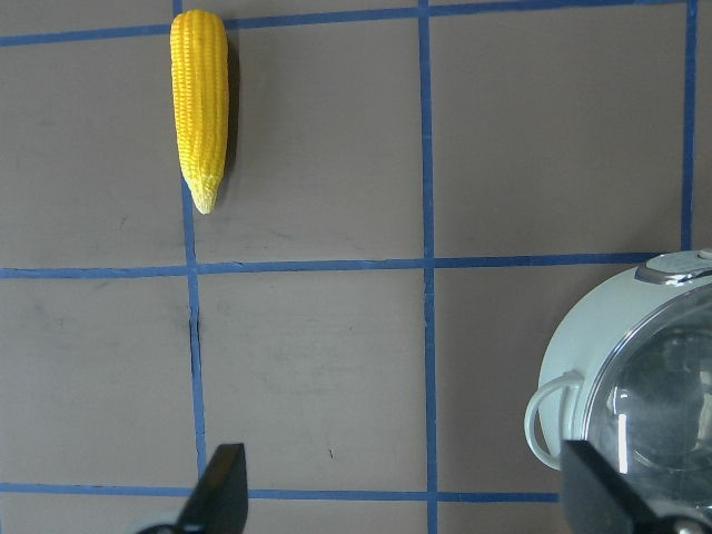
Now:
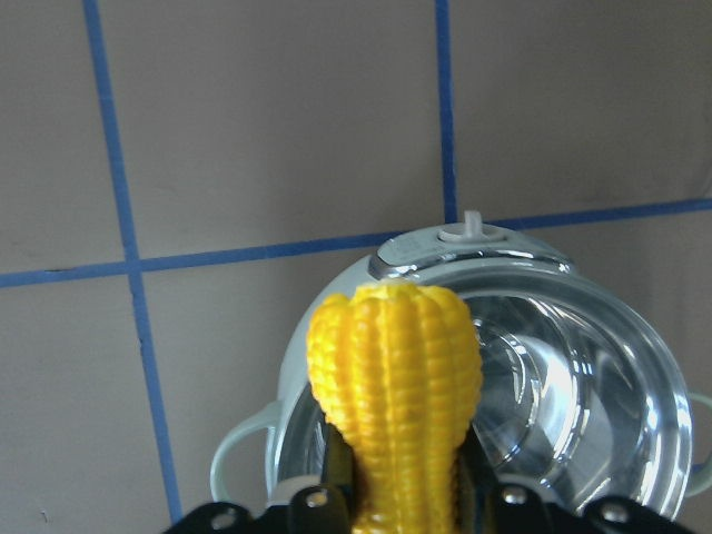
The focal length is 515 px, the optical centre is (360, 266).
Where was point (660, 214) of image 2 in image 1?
out of view
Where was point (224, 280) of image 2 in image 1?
[495, 280]
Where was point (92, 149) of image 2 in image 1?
[413, 174]
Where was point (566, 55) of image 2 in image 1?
out of view
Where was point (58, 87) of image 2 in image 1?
[396, 129]
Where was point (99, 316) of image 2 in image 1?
[398, 298]
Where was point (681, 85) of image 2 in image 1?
out of view
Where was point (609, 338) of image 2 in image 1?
out of view
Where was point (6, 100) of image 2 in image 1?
[359, 137]
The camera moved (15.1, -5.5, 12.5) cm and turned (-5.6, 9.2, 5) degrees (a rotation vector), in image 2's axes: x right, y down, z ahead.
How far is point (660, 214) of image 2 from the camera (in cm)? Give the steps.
In image 1: out of view, so can't triangulate
Depth by eye ≈ 40.8 cm
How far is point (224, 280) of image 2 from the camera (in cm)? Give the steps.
In image 1: (495, 280)
Lens distortion: small
Corrected for the turn = (495, 280) rotated by (5.6, -9.2, -5) degrees = (408, 222)
Disparity in x = 408 - 224 = 184 px
Pixels from centre = 408 - 360 = 48 px
Depth = (focal length * move right - pixels from centre * move ahead) / disparity = (515 * 15.1 - 48 * 12.5) / 184 = (7776.5 - 600) / 184 = 7176.5 / 184 = 39.0 cm
